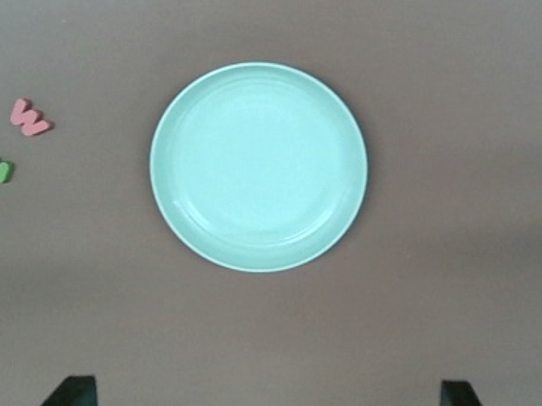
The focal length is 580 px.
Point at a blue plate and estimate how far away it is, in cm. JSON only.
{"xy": [259, 170], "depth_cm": 55.6}
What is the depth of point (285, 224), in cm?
56.8
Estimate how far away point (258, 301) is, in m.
0.593
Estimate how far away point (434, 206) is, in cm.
57.0
